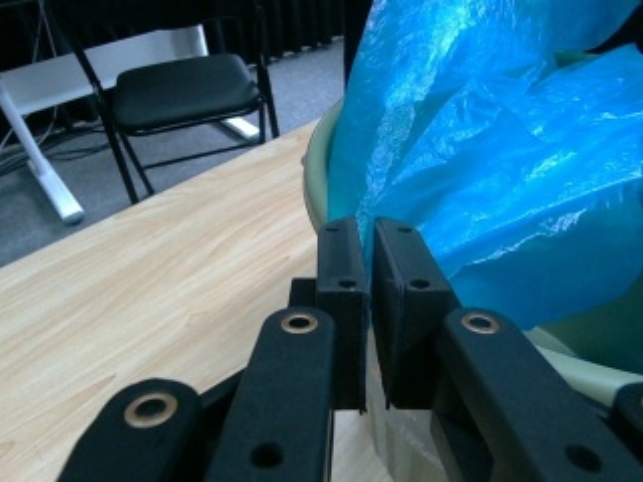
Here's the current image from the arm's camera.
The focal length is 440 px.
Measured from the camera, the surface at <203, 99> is 43.7 inches away.
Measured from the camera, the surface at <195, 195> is 19.6 inches away.
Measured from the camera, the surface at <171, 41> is 69.5 inches away.
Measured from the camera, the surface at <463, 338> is 2.6 inches away.
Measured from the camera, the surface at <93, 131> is 76.0 inches away.
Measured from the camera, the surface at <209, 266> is 16.2 inches away.
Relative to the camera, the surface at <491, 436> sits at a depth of 2.1 inches.
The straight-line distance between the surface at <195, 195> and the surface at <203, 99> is 27.7 inches.
